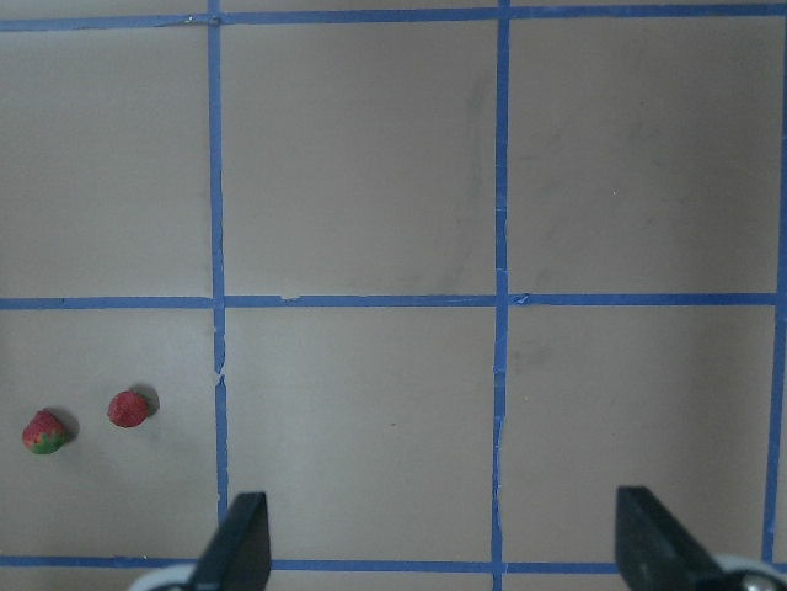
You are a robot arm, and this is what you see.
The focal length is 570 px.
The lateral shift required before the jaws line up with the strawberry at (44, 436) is 31.1 cm left.
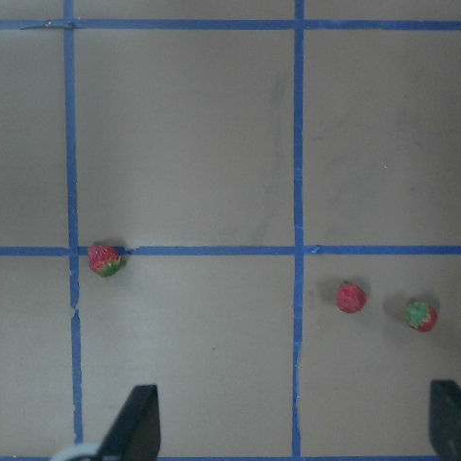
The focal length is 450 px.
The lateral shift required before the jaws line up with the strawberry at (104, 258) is 17.2 cm left.
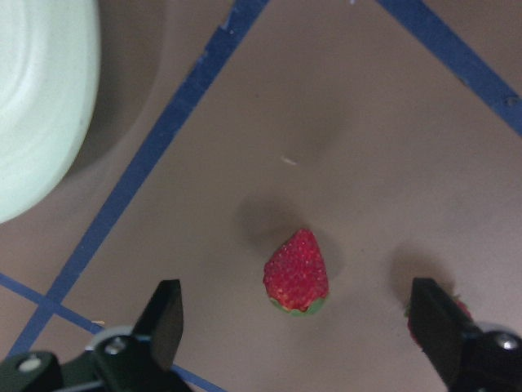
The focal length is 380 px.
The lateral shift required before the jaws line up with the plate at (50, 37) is 8.9 cm left.
